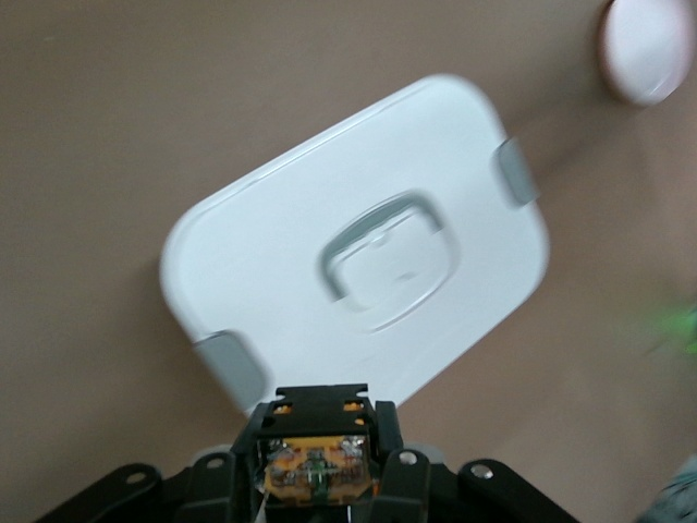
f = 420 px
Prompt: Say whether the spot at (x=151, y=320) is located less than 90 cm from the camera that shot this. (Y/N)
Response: Y

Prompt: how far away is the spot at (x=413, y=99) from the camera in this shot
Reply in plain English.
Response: 38.9 cm from the camera.

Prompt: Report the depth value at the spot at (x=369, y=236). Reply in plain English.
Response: It's 37.2 cm away.

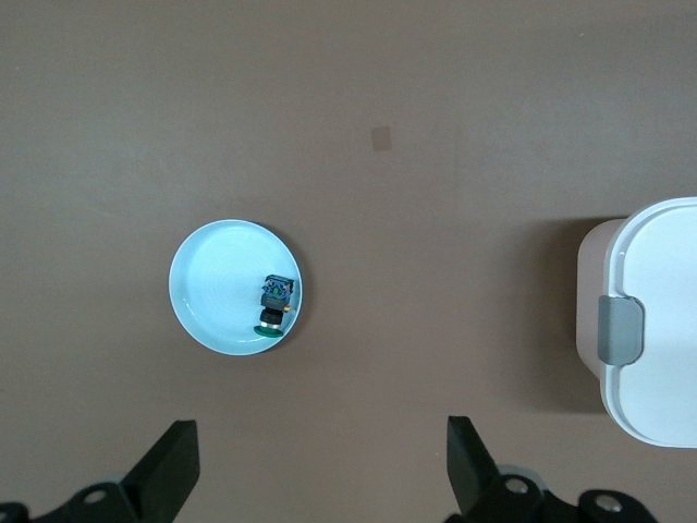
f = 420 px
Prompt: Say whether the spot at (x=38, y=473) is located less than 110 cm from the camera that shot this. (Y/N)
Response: Y

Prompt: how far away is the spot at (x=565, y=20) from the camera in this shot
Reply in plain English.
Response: 49.4 cm from the camera.

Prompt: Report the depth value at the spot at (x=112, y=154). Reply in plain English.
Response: It's 57.6 cm away.

